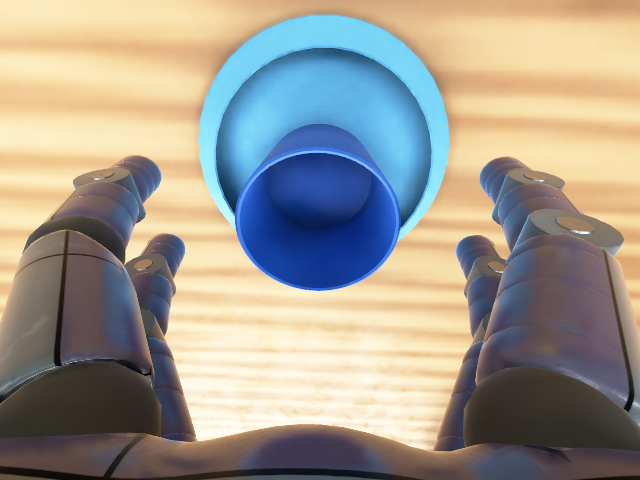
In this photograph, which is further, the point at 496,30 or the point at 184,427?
the point at 496,30

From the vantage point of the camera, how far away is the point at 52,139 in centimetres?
20.6

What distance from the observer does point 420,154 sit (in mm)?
206

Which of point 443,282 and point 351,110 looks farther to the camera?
point 443,282

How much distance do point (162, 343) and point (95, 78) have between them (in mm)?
186

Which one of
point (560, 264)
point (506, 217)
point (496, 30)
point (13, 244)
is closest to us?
point (560, 264)

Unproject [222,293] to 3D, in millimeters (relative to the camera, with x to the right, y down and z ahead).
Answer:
(-98, 54, 287)

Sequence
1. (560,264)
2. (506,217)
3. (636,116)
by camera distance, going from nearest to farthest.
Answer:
(560,264) < (506,217) < (636,116)

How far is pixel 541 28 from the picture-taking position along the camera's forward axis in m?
0.168

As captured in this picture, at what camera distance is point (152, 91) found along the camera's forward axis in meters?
0.189

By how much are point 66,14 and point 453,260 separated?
32.4 cm

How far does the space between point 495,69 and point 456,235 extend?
0.123 meters

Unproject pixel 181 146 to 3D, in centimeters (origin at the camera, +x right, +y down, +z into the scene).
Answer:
(-10.1, -6.8, 20.8)

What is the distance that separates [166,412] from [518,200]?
0.130 meters

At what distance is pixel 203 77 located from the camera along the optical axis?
0.184 metres

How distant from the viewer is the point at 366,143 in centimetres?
20.2

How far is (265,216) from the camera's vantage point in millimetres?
195

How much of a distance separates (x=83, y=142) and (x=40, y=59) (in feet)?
0.168

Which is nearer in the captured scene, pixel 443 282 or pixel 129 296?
pixel 129 296

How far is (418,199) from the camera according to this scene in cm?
22.5

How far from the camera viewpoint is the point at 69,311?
51 millimetres

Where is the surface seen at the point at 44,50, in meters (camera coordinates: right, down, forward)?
(-0.171, -0.117, 0.177)

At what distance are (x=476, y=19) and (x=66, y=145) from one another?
0.938 feet
